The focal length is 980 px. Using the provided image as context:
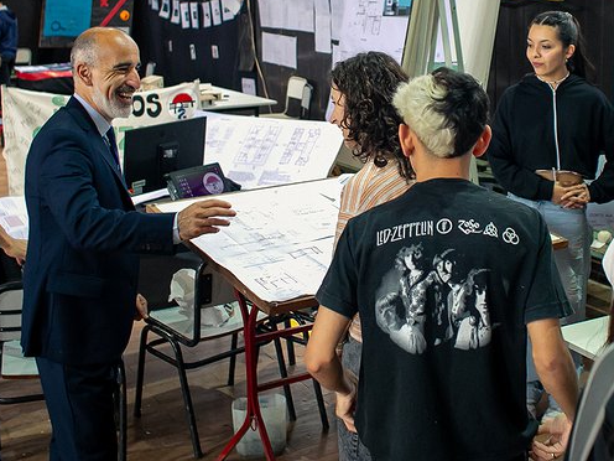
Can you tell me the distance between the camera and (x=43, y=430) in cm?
411

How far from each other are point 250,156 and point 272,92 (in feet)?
15.1

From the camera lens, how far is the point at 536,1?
547 cm

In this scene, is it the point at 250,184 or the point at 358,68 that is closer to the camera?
the point at 358,68

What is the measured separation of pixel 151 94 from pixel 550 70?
8.67 feet

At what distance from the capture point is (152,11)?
1252 centimetres

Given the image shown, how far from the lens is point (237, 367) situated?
15.4ft

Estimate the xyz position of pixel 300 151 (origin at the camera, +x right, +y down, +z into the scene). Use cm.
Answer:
(-3, -40, 500)

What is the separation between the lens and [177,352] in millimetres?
3666

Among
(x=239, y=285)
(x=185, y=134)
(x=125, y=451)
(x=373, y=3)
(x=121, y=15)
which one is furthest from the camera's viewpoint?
(x=121, y=15)

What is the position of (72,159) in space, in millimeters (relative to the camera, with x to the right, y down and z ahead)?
(-610, -187, 2624)

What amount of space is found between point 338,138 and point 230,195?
97 cm

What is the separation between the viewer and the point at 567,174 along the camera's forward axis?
3.77 meters

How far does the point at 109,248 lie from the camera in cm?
260

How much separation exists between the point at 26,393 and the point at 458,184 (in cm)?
309

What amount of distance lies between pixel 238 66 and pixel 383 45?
4647 millimetres

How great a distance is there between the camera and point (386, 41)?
18.9 feet

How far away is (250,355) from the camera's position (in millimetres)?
3420

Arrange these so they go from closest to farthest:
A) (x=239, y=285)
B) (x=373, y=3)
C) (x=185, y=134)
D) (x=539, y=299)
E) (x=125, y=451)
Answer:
(x=539, y=299) < (x=239, y=285) < (x=125, y=451) < (x=185, y=134) < (x=373, y=3)

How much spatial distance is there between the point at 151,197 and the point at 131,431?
97cm

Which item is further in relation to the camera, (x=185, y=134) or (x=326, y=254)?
(x=185, y=134)

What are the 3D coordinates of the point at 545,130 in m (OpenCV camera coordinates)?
(0.96, -0.40, 3.85)
